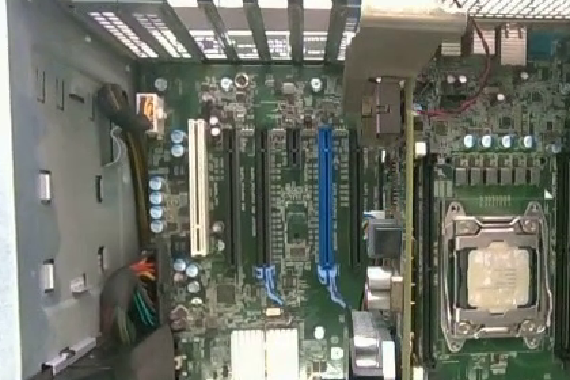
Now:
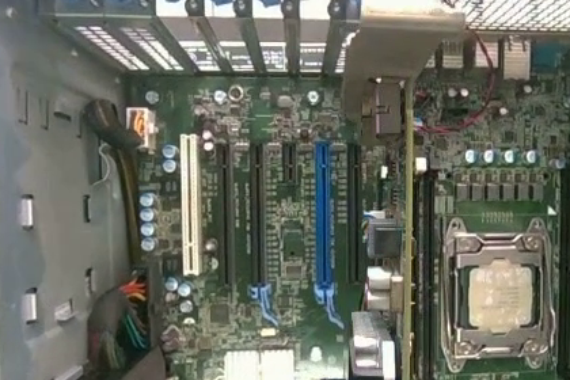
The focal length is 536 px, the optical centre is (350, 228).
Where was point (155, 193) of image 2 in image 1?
[163, 177]
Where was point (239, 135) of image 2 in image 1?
[245, 120]
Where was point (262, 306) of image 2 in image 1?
[267, 286]
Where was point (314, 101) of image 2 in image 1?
[317, 88]
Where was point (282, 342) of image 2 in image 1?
[287, 322]
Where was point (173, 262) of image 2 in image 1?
[181, 244]
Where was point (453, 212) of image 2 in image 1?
[452, 196]
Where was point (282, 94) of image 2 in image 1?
[286, 81]
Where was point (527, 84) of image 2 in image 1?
[524, 71]
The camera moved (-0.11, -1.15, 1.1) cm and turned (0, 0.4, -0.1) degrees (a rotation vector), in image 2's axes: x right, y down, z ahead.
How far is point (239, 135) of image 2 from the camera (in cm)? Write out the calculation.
Same point in image 1: (245, 120)
Lens distortion: small
Without the rotation = (245, 120) rotated by (0, -0.4, 0.1) degrees = (241, 120)
Disparity in y = 120 - 135 = -15 px
Pixels from centre = 120 - 228 = -108 px
Depth = (focal length * move down - pixels from centre * move ahead) / disparity = (536 * (-1.15) - (-108) * 1.1) / (-15) = (-616.4 - (-118.8)) / (-15) = -497.6 / (-15) = 33.2 cm
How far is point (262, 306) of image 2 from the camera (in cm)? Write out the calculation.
Same point in image 1: (267, 286)
Lens distortion: small
Without the rotation = (267, 286) rotated by (0, -0.4, 0.1) degrees = (263, 286)
Disparity in y = 286 - 306 = -20 px
Pixels from centre = 286 - 228 = 58 px
Depth = (focal length * move down - pixels from centre * move ahead) / disparity = (536 * (-1.15) - 58 * 1.1) / (-20) = (-616.4 - 63.8) / (-20) = -680.2 / (-20) = 34.0 cm
